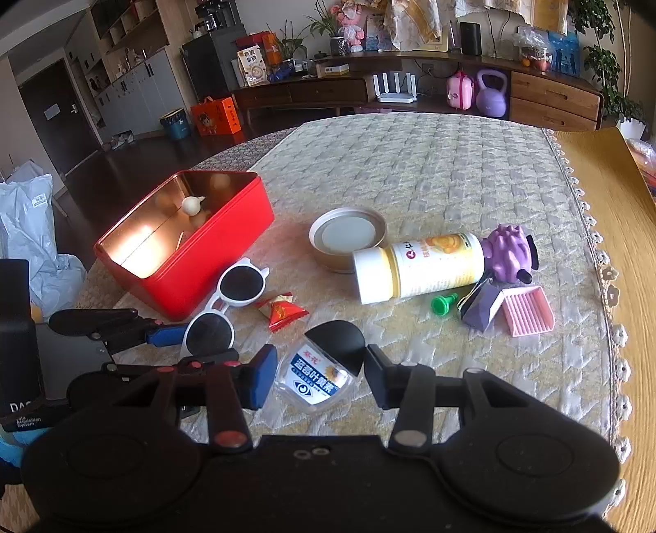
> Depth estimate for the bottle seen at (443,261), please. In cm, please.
22.3
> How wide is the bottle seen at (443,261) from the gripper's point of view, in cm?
4.2
